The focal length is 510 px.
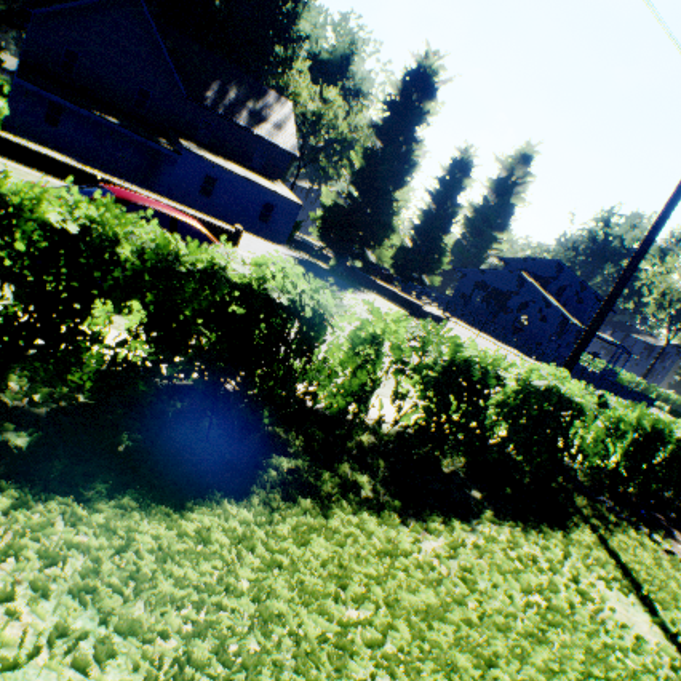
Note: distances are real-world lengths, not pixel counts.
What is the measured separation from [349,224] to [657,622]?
33.0m

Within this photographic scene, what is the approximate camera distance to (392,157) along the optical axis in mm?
35778

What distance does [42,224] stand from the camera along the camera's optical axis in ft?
13.3

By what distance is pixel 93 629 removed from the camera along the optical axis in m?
2.57

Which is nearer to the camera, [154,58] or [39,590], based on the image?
[39,590]

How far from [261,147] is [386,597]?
41.9m

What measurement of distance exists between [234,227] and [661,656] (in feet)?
66.0

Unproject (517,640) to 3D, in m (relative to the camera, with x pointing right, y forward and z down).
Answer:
(1.45, 4.42, 2.52)

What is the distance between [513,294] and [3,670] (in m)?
54.0

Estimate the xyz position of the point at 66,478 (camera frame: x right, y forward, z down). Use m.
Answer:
(-1.99, 3.45, 1.00)

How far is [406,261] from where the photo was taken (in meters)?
55.3

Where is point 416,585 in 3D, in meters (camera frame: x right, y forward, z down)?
(0.62, 4.40, 2.10)

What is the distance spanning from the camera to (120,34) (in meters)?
33.2

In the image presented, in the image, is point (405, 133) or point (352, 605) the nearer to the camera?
point (352, 605)

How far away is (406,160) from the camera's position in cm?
3619

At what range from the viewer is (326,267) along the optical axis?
1542 inches

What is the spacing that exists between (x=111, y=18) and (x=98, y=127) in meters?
6.73

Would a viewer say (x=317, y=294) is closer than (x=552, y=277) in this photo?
Yes

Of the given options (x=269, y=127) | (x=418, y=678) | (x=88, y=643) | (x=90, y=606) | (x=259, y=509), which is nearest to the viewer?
(x=88, y=643)

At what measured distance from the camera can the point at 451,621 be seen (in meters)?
4.19

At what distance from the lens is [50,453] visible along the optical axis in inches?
143

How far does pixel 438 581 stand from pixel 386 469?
216cm

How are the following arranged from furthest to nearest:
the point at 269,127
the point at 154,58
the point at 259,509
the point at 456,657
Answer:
the point at 269,127 → the point at 154,58 → the point at 259,509 → the point at 456,657
